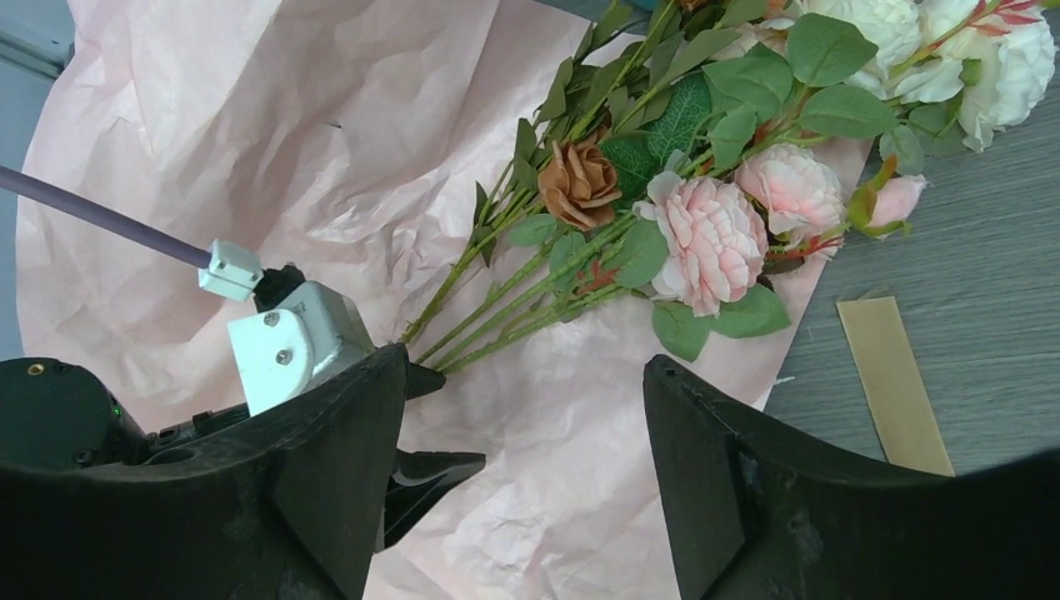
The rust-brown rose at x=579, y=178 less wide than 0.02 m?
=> No.
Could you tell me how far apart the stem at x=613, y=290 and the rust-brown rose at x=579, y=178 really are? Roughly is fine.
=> 0.09 m.
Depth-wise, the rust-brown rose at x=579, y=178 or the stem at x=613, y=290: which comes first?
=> The rust-brown rose.
